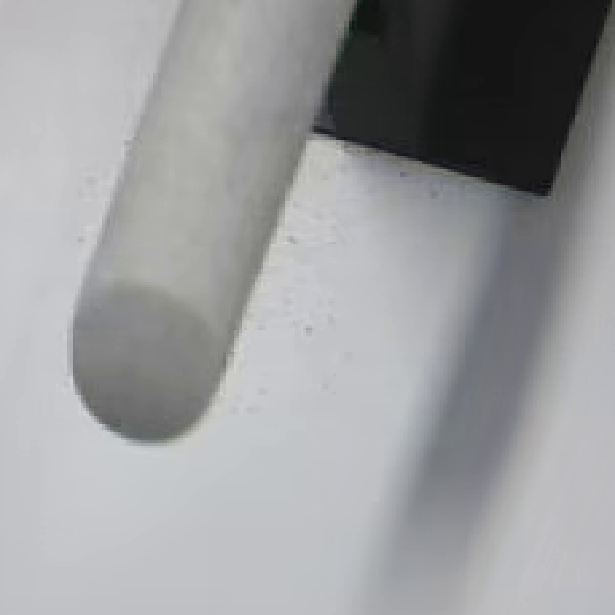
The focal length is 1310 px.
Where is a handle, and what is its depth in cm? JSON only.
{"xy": [248, 63], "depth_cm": 14.6}
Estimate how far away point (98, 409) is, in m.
0.15
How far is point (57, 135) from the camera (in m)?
0.30
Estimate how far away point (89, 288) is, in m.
0.15
